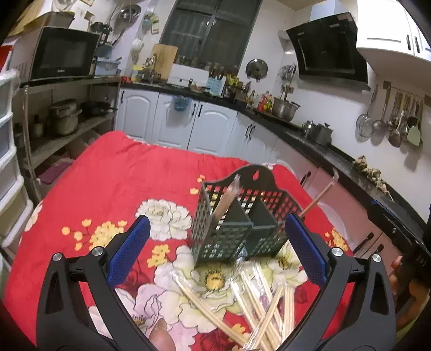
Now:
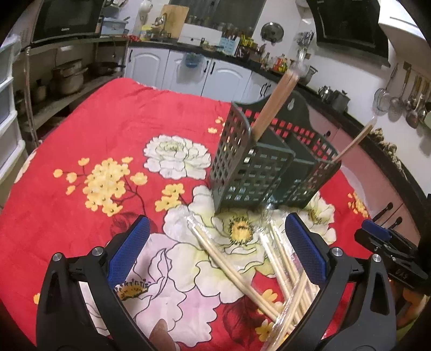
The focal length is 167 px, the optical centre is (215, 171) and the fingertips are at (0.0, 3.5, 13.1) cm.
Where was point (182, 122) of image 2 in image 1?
[167, 184]
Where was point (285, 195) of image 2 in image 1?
[254, 249]
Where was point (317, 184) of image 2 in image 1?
[284, 237]
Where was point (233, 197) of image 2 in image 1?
[208, 255]
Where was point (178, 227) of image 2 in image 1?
[165, 279]
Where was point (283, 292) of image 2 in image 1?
[249, 326]
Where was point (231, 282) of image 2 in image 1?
[206, 318]
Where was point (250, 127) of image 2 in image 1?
[212, 213]
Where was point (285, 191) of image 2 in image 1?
[254, 246]
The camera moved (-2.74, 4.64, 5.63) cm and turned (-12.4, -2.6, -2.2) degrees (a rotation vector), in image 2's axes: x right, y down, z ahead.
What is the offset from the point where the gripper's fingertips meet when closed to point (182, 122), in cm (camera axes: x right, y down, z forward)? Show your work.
Match in image 1: (167, 184)
Lens distortion: too large to triangulate
Estimated depth ≈ 34.7 cm
Right of the camera ≈ -7.2 cm
Down from the camera ≈ -10.8 cm
From the fingertips = (right, down, depth) - fingertips = (-7.2, -10.8, 34.7) - (0.0, 3.5, 13.1) = (-7.2, -14.3, 21.6) cm
Would the fingertips close on that exact spot? no
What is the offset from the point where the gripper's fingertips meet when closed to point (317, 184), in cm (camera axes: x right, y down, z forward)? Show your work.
Match in image 1: (284, 237)
Lens distortion: too large to triangulate
Estimated depth ≈ 22.6 cm
Right of the camera ≈ 16.1 cm
Down from the camera ≈ 1.9 cm
From the fingertips = (right, down, depth) - fingertips = (16.1, 1.9, 22.6) - (0.0, 3.5, 13.1) = (16.1, -1.6, 9.5) cm
Would the fingertips close on that exact spot? no
